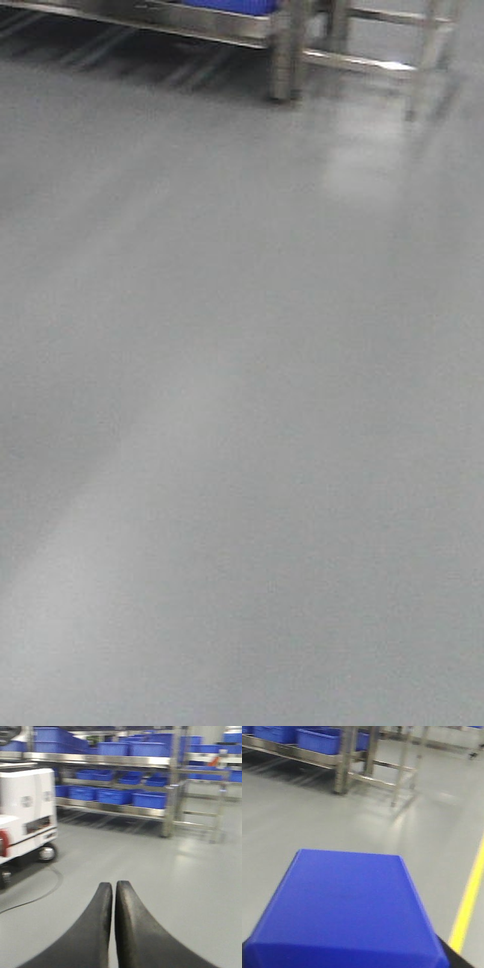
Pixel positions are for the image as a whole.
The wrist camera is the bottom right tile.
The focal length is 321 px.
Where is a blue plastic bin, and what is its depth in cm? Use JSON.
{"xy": [346, 906], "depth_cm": 9.4}
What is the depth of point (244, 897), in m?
1.649
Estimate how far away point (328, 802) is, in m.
2.757
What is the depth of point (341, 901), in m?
0.097
